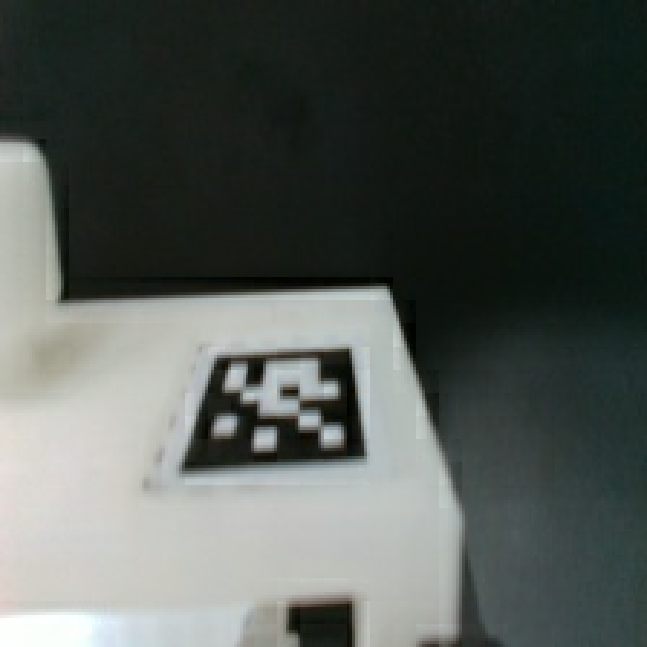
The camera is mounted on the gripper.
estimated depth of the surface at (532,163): 8 centimeters
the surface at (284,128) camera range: 8 centimeters
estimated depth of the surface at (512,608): 10 centimeters
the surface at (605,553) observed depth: 10 centimeters
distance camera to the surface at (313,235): 8 centimeters
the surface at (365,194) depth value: 8 centimeters
